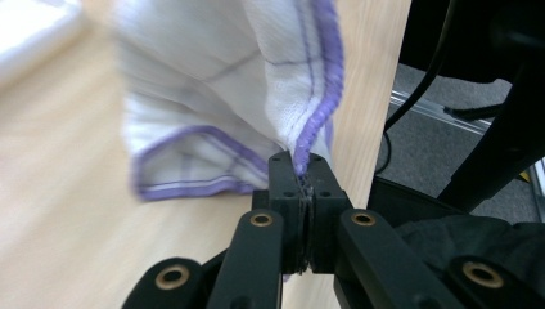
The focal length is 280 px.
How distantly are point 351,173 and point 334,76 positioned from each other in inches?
4.94

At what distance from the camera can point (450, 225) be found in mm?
310

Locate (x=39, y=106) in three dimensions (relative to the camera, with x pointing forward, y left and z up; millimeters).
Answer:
(210, 177, 37)

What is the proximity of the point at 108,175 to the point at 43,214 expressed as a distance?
0.041 meters

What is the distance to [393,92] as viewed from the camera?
4.191ft

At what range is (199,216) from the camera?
0.591 ft

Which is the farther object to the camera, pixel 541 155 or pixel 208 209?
pixel 541 155

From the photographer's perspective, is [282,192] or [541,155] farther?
[541,155]

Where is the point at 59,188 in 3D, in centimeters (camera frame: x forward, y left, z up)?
(17.8, 13.7, -2.2)

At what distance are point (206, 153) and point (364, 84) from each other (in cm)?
17.8

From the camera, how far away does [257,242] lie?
0.210 feet

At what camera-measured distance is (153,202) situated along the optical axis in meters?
0.181

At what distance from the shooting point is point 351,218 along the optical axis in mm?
72

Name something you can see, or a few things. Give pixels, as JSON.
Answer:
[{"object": "cloth", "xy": [257, 102]}]

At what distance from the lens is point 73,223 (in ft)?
0.548

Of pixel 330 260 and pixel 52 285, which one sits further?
pixel 52 285

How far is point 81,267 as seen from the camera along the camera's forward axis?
155 mm

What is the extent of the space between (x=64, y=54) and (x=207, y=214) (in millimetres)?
199
